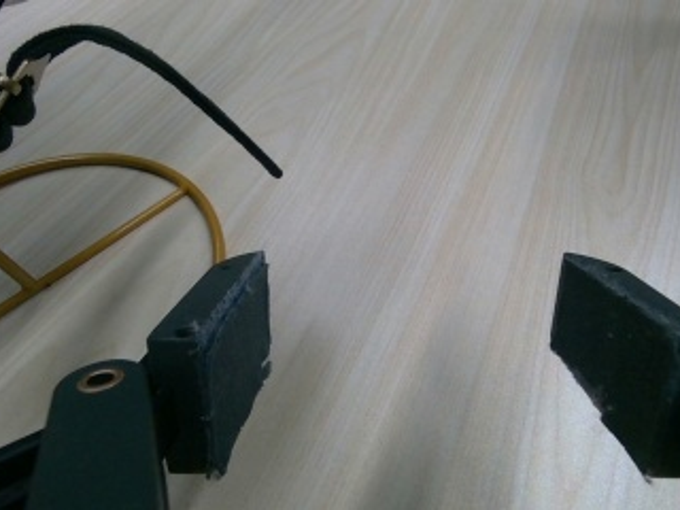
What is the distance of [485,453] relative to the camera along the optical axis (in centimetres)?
14.7

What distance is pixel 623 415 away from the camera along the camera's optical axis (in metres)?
0.08

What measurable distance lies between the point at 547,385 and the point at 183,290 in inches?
5.74

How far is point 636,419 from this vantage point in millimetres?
73

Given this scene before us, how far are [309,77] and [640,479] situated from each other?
251 millimetres

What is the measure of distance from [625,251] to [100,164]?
0.25 meters

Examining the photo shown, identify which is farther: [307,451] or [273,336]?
[273,336]

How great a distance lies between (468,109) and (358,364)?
0.514 ft

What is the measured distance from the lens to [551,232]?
19.6 centimetres

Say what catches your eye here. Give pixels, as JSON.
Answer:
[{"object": "black strap", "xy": [183, 83]}]

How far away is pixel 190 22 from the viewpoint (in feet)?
1.06

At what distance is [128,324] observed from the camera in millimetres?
188

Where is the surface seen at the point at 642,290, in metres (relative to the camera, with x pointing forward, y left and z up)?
(0.079, -0.055, -0.006)

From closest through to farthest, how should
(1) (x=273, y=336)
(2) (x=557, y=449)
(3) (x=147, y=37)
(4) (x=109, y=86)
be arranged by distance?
(2) (x=557, y=449), (1) (x=273, y=336), (4) (x=109, y=86), (3) (x=147, y=37)

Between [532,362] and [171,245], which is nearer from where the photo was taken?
[532,362]

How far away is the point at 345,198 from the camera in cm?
21.8

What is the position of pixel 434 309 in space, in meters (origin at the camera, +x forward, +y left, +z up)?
(0.180, -0.037, -0.021)

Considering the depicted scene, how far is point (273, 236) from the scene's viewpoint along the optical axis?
0.682ft
